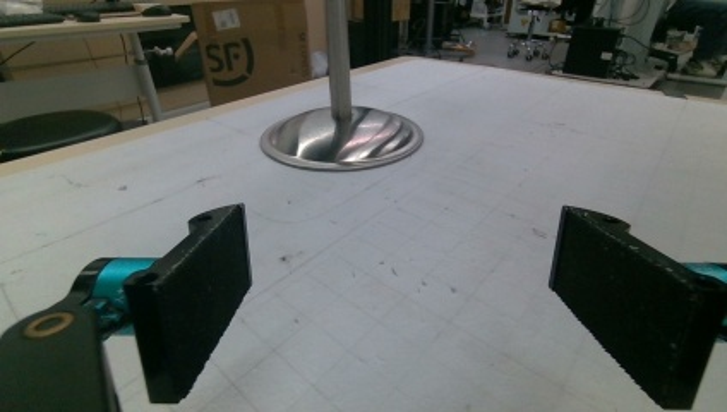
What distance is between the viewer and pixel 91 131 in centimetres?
95.4

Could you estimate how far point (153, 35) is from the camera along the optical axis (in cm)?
192.3

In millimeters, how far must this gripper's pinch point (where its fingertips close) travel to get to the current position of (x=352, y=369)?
68

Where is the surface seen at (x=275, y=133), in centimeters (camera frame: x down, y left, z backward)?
(-6.8, 8.2, -34.6)

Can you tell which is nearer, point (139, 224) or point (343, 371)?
point (343, 371)

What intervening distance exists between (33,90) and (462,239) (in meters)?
2.011

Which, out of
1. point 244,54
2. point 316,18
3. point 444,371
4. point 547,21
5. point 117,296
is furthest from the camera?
point 547,21

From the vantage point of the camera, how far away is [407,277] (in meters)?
0.191

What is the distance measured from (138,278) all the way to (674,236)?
0.269 m

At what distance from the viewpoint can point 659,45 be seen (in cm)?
280.8

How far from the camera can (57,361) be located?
48 mm

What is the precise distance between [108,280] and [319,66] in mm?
2589

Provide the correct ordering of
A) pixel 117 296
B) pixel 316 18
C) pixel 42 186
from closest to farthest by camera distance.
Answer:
pixel 117 296
pixel 42 186
pixel 316 18

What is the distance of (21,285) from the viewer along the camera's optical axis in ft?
0.621

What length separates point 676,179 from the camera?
274mm

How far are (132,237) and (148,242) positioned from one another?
1.3 centimetres

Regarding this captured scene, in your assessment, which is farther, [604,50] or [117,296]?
[604,50]

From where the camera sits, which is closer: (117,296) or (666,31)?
(117,296)

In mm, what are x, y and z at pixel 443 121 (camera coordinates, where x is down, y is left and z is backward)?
(-88, -82, -384)

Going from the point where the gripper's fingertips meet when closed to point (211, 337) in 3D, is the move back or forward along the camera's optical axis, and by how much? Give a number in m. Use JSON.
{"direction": "back", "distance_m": 0.034}

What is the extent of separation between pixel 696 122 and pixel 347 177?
366 mm

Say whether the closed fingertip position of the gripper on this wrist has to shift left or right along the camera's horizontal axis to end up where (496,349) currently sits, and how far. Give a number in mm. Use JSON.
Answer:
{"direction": "right", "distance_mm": 46}

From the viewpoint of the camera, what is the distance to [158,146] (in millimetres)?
337

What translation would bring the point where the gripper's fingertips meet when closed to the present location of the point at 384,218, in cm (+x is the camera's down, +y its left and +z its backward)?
(0.1, -0.4, -12.2)

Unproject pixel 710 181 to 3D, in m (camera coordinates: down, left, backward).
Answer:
(-0.018, -0.255, -0.272)

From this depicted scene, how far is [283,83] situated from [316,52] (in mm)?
646

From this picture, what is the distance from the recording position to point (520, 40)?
3722 millimetres
